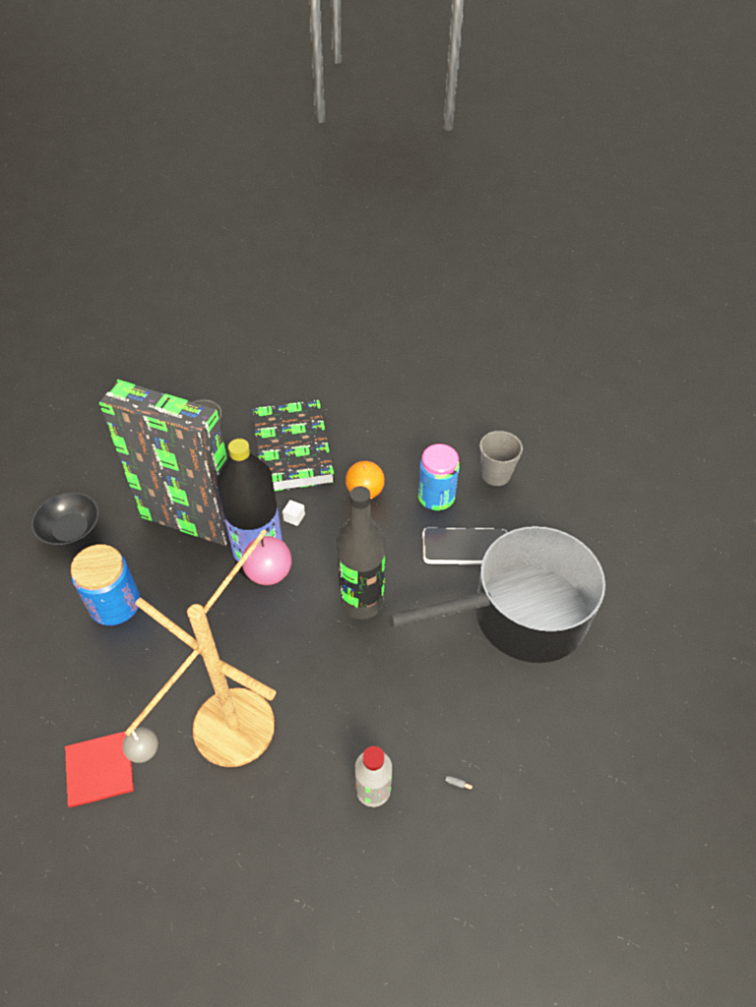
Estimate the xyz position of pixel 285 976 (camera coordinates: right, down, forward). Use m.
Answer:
(-0.122, 0.625, 1.085)

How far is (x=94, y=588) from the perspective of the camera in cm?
131.0

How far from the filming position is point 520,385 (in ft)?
5.79

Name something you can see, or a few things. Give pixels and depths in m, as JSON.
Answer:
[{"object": "bottle", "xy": [361, 559], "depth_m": 1.266}, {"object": "box", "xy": [169, 458], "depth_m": 1.348}]

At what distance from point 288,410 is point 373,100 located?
1354mm

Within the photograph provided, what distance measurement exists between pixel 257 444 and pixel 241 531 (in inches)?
12.79

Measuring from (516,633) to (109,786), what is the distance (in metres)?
0.66

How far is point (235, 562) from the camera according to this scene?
1460 millimetres

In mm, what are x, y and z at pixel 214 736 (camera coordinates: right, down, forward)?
(-253, 360, 1270)

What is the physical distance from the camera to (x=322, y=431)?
5.392 ft

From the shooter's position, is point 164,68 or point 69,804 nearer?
point 69,804

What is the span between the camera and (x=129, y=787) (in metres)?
1.23

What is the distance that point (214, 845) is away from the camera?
3.887 feet

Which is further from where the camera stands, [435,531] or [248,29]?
[248,29]

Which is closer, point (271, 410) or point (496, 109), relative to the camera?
point (271, 410)

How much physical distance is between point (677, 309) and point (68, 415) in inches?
54.70

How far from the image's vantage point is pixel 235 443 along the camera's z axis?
4.079 feet

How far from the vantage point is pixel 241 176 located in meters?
2.26
